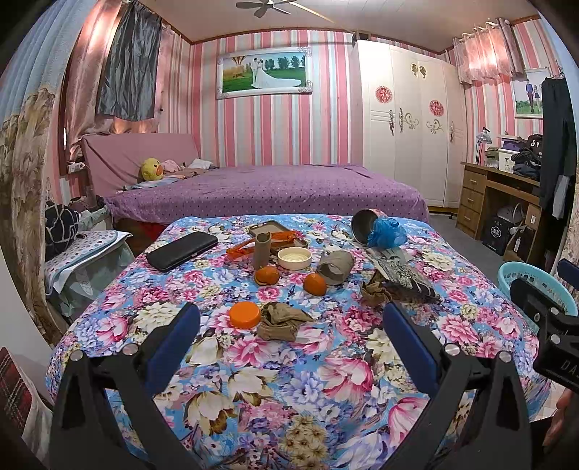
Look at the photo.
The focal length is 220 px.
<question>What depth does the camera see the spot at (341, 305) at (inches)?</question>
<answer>approx. 11.4 inches</answer>
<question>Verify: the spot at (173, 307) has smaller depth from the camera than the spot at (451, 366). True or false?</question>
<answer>false</answer>
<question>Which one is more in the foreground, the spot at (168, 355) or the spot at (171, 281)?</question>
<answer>the spot at (168, 355)</answer>
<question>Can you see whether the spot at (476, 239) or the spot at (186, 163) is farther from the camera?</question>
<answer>the spot at (186, 163)</answer>
